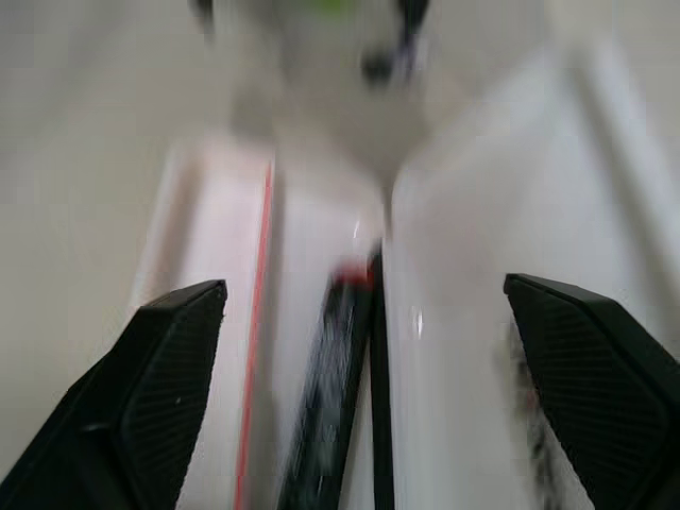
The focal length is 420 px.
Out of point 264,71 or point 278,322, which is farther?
point 264,71

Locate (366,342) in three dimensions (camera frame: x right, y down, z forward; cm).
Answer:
(1.3, 3.5, 17.5)

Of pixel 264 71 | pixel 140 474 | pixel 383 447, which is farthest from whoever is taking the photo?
pixel 264 71

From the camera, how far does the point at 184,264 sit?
177 mm

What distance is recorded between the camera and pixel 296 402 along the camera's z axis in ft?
0.545

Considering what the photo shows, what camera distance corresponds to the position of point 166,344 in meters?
0.068

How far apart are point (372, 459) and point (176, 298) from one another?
11.2 centimetres

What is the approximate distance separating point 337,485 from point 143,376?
109mm

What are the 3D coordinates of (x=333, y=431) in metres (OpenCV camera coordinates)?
(-0.001, 0.064, 0.154)

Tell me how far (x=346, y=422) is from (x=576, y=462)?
0.302 feet

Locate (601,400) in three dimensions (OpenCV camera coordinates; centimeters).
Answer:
(4.4, 2.3, 6.8)

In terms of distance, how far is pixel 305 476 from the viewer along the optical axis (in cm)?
14.7

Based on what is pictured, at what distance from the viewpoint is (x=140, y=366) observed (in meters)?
0.062

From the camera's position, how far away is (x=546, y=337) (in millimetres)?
85

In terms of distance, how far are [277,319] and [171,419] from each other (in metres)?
0.109

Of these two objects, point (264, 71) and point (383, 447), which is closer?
point (383, 447)

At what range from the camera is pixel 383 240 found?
0.688ft

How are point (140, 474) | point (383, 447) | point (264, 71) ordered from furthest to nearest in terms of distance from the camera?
point (264, 71) > point (383, 447) > point (140, 474)

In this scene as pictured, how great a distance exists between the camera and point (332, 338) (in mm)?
172

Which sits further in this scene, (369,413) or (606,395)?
(369,413)

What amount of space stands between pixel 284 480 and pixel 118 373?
0.111m

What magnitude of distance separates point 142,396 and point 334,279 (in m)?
0.133

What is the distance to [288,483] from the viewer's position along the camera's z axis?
0.148 metres
